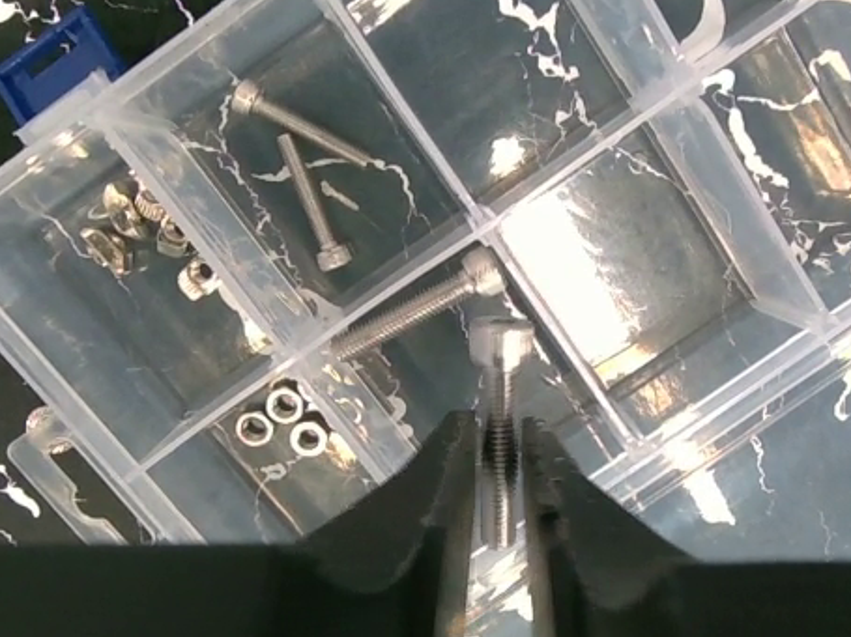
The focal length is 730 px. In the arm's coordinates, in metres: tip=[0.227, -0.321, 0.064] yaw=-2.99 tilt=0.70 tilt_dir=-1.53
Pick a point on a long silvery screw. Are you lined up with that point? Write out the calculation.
Long silvery screw: at (249, 99)
Going straight down, the gripper lands at: (481, 381)
Error right in the image ≈ -0.059 m
Error up in the image ≈ 0.073 m
Image right, in the arm's axes = (cos(yaw), sin(yaw)) = (cos(-2.99), sin(-2.99)) = (-0.989, -0.151)
Image up, in the arm's axes = (-sin(yaw), cos(yaw)) = (0.151, -0.989)
Move = error right × image right + error up × image up = -0.059 × (-0.989, -0.151) + 0.073 × (0.151, -0.989) = (0.069, -0.063) m
Goal = tip + move = (0.227, -0.321) + (0.069, -0.063) = (0.296, -0.384) m
Length of the move = √(0.069² + (-0.063)²) = 0.093 m
Lined up (within 0.02 m)? 0.093 ≥ 0.02, so no
